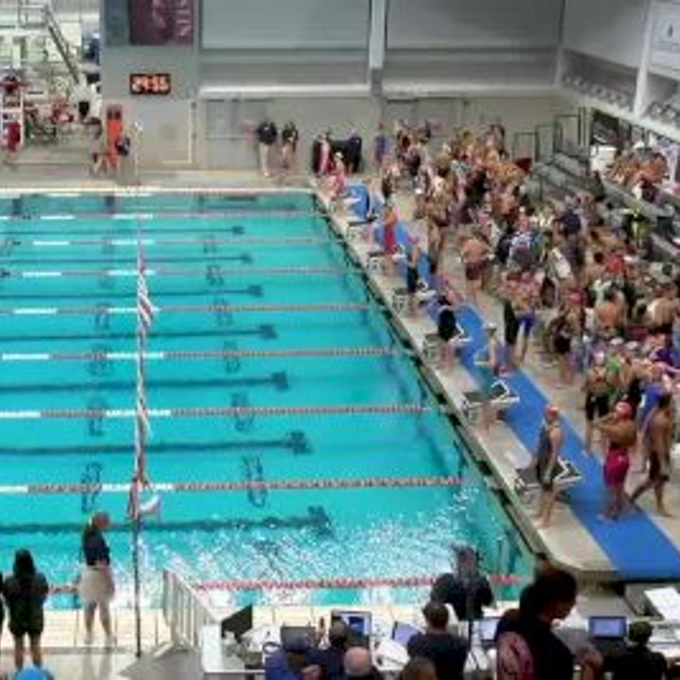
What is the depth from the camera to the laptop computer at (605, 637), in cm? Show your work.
Edge pixels: (588, 631), (627, 631)
Real size parallel to the image plane ~ 21.9 cm
Apparent size = 627 - 588 = 39 px
Focal length ~ 1250 px
Distance = focal length * real size / apparent size = 1250 * 21.9 / 39 = 701.9 cm
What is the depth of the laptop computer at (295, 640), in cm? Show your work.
Edge pixels: (279, 638), (315, 638)
Real size parallel to the image plane ~ 18.9 cm
Apparent size = 315 - 279 = 36 px
Distance = focal length * real size / apparent size = 1250 * 18.9 / 36 = 656.2 cm
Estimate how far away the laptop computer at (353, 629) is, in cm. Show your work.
Edge pixels: (329, 625), (372, 625)
Real size parallel to the image plane ~ 24.2 cm
Apparent size = 372 - 329 = 43 px
Distance = focal length * real size / apparent size = 1250 * 24.2 / 43 = 703.5 cm
